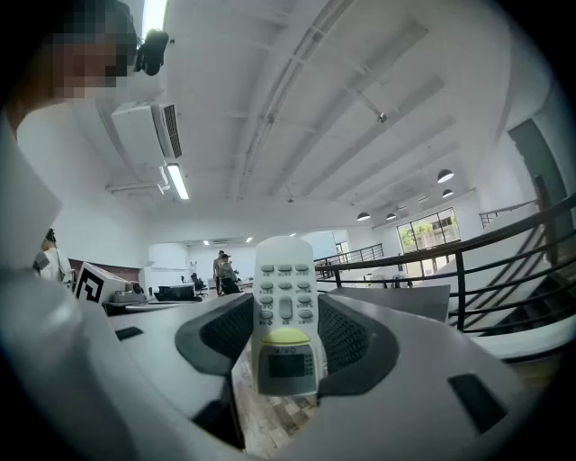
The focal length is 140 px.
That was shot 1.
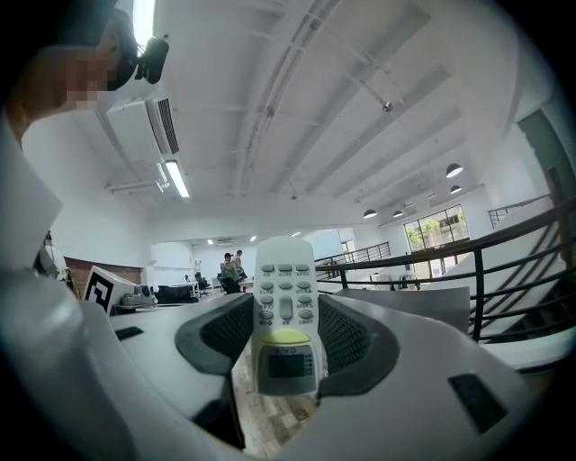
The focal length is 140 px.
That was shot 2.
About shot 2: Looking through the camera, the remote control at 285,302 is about 10 centimetres away.
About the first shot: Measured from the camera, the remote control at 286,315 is 9 centimetres away.
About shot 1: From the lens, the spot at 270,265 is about 11 centimetres away.
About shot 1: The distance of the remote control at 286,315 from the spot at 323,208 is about 614 centimetres.
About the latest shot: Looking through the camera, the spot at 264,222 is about 456 centimetres away.
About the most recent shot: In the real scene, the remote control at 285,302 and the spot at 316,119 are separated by 325 centimetres, point to point.
